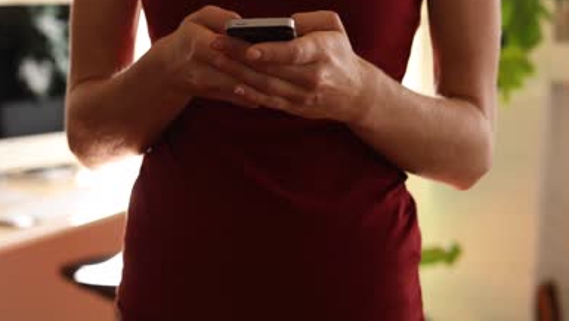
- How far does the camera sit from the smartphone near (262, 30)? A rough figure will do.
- 140 cm or so.
